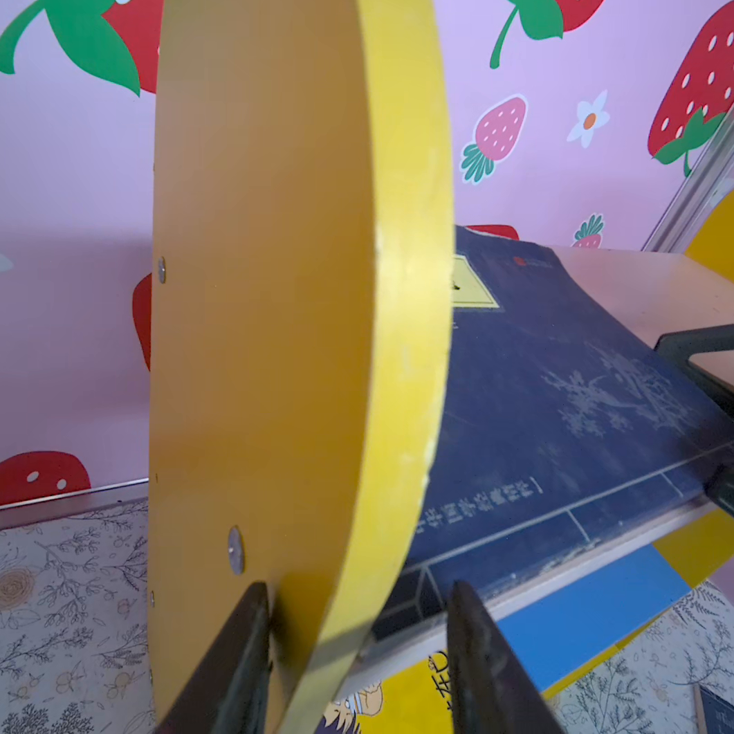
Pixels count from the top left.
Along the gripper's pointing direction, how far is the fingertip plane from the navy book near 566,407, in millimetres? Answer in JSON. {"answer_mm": 71}
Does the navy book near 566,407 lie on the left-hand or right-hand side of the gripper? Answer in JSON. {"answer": "right"}
